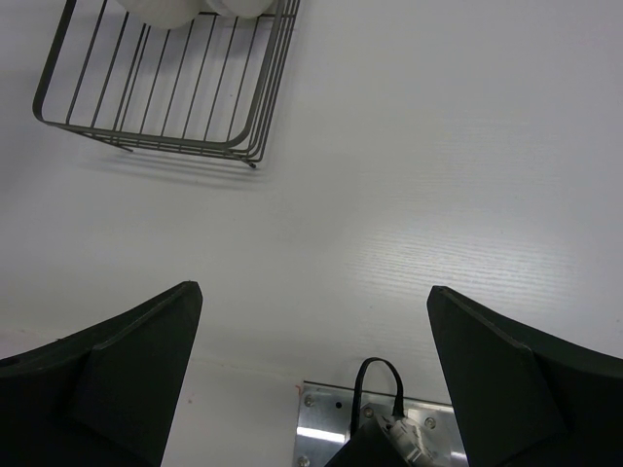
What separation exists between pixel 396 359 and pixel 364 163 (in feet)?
0.704

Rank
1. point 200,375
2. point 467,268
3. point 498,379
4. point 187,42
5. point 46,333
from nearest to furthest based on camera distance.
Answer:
point 498,379
point 467,268
point 200,375
point 46,333
point 187,42

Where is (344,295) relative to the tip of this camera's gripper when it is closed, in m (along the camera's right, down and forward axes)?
(0.030, 0.040, 0.264)

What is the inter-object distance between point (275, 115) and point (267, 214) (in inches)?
4.87

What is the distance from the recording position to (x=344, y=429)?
0.363 metres

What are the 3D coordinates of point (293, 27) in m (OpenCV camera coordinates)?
(-0.032, -0.266, 0.481)

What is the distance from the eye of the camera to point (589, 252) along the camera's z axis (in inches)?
14.85

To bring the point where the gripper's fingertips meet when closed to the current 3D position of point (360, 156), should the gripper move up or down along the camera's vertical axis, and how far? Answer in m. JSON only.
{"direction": "up", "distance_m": 0.115}

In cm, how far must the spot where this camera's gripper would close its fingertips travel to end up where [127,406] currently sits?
7.4

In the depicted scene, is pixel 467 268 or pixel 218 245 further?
pixel 218 245

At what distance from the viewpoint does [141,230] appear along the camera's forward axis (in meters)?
0.471

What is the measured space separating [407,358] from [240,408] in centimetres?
18.5

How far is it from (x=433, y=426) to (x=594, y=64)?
412 mm

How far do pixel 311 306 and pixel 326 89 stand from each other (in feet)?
0.842

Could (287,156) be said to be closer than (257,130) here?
No

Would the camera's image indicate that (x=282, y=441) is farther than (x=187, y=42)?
No

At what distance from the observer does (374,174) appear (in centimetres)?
43.0

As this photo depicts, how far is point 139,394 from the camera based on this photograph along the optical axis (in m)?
0.099

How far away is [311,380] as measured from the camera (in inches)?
15.88

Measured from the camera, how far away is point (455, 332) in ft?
0.394

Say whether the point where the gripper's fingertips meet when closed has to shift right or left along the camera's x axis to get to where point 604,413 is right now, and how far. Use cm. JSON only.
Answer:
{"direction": "right", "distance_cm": 4.7}

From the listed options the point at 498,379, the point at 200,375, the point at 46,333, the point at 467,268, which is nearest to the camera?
the point at 498,379

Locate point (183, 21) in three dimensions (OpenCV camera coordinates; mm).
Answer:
(-169, -271, 474)

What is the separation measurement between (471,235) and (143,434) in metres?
0.367

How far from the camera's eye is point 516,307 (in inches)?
14.97

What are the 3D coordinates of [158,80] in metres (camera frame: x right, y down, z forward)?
(-0.213, -0.210, 0.504)

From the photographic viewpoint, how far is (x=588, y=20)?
41.6cm
